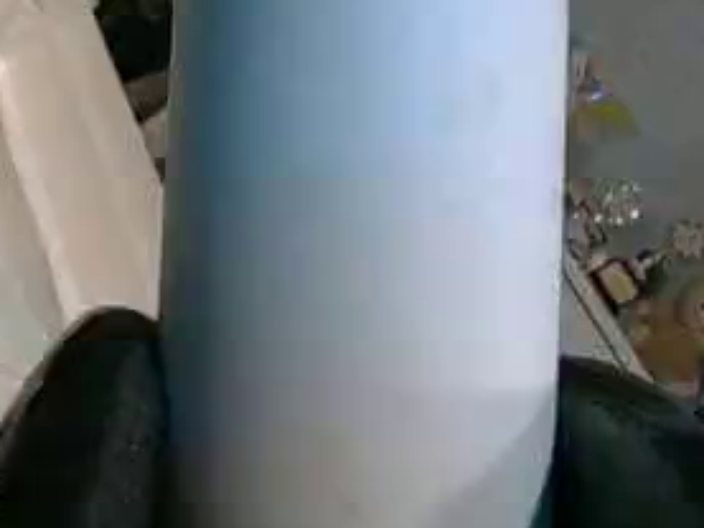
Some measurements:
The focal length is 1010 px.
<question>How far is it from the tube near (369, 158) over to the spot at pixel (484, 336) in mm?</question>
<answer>18</answer>
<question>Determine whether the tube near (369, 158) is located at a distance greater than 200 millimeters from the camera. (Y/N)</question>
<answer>N</answer>
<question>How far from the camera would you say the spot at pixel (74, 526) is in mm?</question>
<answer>67</answer>
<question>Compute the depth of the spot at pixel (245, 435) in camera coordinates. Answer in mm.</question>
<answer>83</answer>
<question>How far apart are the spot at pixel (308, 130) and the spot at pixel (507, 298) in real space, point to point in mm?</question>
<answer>22</answer>
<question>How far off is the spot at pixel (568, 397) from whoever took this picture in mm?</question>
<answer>93</answer>
